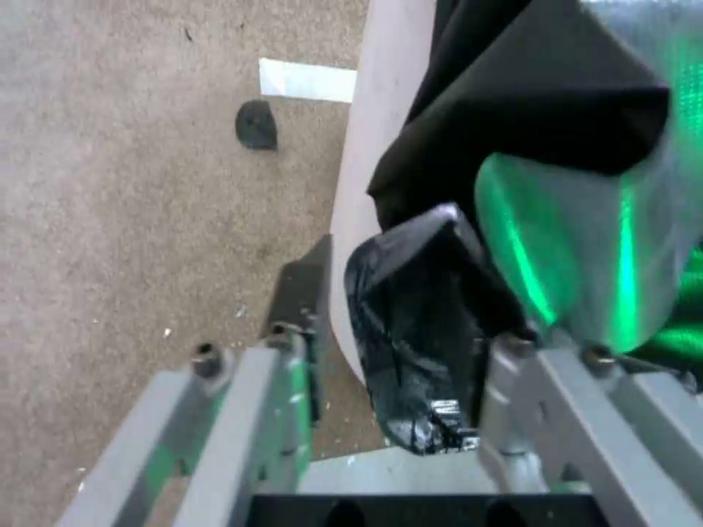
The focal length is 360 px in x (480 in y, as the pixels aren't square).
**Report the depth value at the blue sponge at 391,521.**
No blue sponge in view, so I can't say.

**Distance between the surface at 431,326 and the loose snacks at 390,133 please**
No loose snacks in view, so I can't say.

